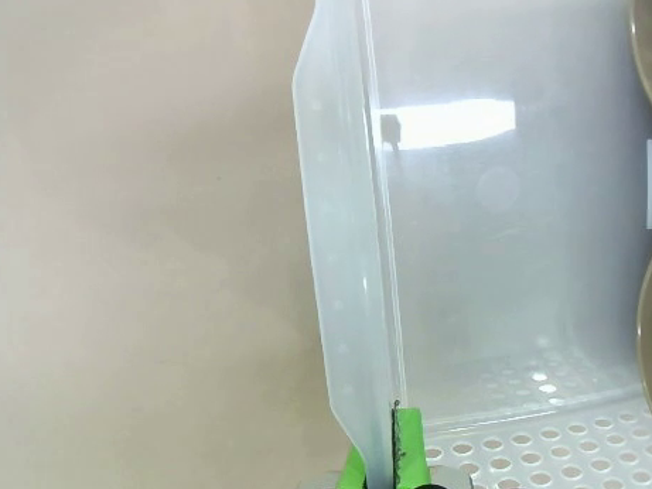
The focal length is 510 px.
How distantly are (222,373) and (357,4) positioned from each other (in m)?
0.159

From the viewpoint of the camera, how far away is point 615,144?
0.588ft

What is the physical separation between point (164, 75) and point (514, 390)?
19.5 cm

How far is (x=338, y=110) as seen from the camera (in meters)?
0.110

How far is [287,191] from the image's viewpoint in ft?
0.644

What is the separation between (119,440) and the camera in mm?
228

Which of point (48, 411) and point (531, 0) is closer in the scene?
point (531, 0)

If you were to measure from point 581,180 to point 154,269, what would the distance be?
0.584 ft

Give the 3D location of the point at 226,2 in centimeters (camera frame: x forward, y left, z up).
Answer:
(18.4, 4.0, 9.5)

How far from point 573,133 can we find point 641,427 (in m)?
0.123

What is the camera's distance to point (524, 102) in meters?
0.180

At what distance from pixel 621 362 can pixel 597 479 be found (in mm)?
62

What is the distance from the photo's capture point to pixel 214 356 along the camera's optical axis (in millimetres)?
213

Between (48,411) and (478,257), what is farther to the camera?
(48,411)

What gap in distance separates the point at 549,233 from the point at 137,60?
0.590 feet

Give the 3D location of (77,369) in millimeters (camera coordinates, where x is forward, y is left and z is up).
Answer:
(223, 121, -58)

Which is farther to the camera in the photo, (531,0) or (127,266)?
(127,266)

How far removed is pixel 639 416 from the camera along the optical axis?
0.178 m

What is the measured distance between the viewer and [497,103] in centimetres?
18.1

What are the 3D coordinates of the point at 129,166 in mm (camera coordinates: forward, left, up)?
(201, 82, 33)

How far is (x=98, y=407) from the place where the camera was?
226 millimetres
